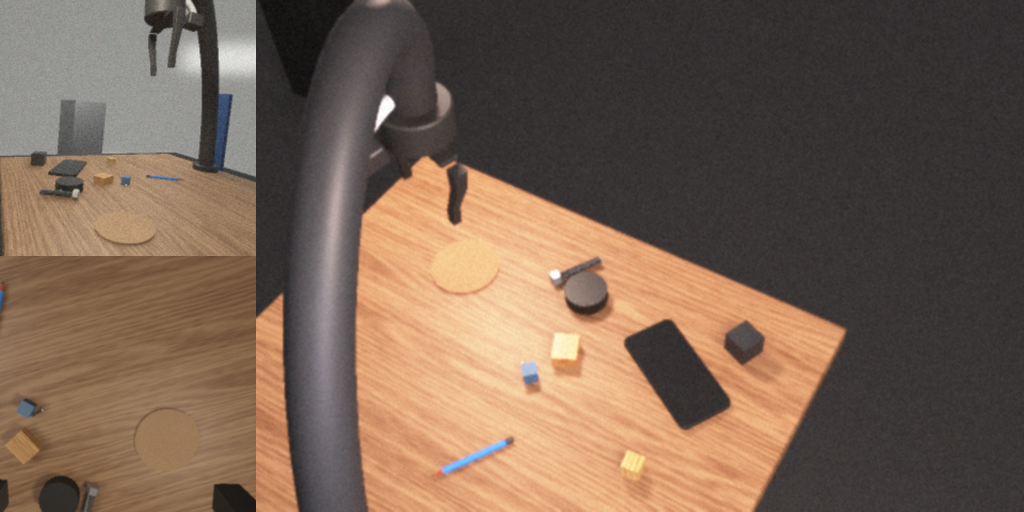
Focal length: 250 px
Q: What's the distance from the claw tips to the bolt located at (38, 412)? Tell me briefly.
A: Measured at the fingertips, my distance to the bolt located at (38, 412) is 28.4 cm.
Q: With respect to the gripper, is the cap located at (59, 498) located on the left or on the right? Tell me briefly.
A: For alignment with the cap located at (59, 498), the direction of travel is left.
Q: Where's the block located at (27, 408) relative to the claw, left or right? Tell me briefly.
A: Measured against the claw, the block located at (27, 408) lies left.
